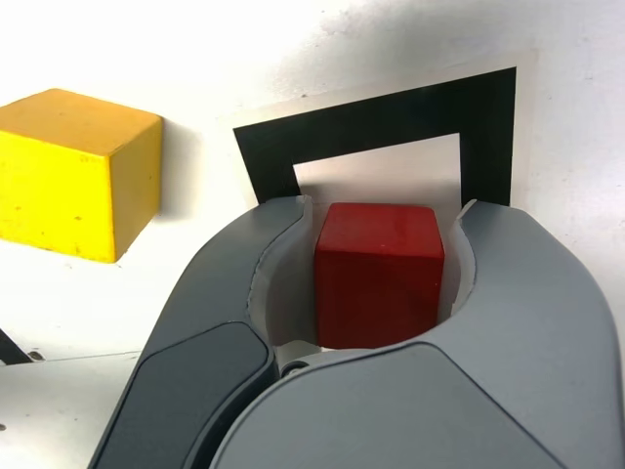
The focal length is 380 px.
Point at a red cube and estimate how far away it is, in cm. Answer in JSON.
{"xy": [378, 253], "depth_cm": 11.3}
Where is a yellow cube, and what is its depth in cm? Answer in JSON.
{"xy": [81, 155], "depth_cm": 10.6}
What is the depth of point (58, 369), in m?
0.23
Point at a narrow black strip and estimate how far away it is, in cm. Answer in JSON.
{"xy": [474, 106], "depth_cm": 13.0}
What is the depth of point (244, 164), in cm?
14.7
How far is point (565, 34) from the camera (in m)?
0.12
